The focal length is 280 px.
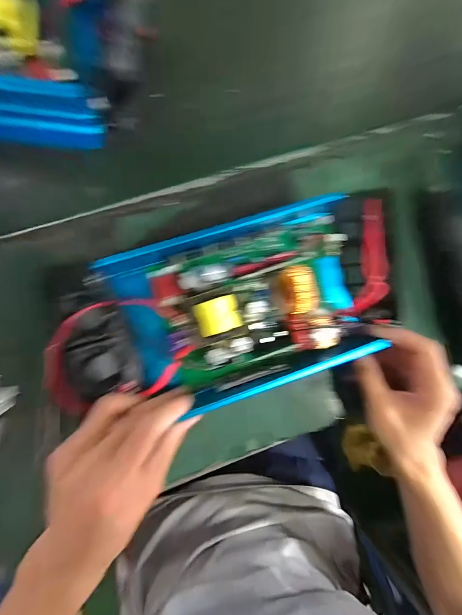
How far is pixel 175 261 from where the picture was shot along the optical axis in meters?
0.255

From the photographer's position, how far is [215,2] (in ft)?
1.516

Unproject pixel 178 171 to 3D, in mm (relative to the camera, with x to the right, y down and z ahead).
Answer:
(-71, -186, 380)

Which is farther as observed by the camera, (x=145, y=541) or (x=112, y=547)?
(x=145, y=541)

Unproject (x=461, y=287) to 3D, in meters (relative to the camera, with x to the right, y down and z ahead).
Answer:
(0.238, -0.021, 0.286)

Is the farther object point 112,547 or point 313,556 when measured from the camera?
point 313,556

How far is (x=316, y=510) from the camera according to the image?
385 millimetres

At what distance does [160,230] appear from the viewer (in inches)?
10.93

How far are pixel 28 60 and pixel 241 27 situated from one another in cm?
40.0

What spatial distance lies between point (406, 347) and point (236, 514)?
29.7 centimetres

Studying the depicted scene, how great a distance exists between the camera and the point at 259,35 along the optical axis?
478mm

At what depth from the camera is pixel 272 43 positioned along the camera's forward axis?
1.577ft

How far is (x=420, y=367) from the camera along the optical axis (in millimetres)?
242

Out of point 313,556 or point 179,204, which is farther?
point 313,556

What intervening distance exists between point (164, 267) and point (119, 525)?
199 millimetres

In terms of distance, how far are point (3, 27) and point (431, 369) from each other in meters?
0.461

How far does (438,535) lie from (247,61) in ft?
2.399

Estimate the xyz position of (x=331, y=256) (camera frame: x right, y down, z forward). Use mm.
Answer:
(101, -51, 279)

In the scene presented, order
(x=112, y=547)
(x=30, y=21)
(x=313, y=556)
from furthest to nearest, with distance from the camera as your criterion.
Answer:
(x=313, y=556) > (x=30, y=21) > (x=112, y=547)

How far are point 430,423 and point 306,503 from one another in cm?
23.4

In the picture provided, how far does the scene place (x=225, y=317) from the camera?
24.0cm

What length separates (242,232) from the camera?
25.6cm

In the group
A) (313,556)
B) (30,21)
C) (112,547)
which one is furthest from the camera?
(313,556)
